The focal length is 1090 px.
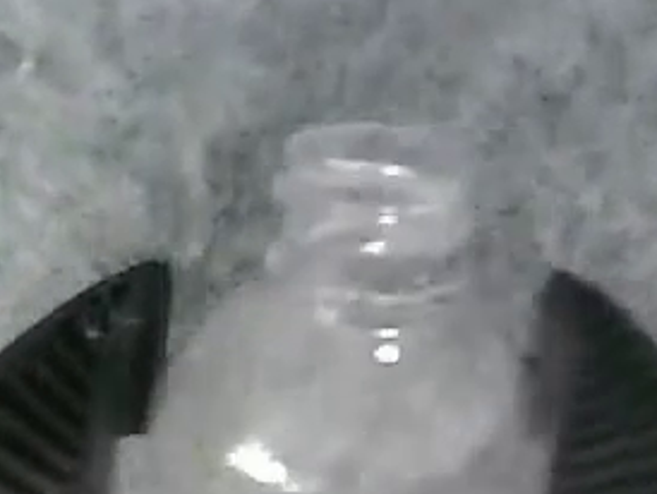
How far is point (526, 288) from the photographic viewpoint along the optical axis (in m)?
0.130

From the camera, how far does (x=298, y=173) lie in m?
0.124

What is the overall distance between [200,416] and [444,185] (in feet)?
0.126

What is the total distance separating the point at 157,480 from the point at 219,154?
3.9cm

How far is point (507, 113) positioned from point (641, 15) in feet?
0.061

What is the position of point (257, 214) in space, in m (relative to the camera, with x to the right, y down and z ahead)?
(-0.008, -0.004, 0.125)

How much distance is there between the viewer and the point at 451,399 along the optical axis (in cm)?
12.7

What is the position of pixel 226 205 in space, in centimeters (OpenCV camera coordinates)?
(-1.2, -0.5, 12.6)

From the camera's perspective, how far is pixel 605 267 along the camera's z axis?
136 millimetres

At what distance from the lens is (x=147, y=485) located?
13.0cm

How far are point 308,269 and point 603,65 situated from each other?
41 millimetres

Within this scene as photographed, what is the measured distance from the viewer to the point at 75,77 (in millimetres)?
118

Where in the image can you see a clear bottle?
(370, 416)

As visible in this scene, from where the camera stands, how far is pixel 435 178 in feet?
0.412

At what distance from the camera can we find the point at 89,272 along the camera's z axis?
127mm
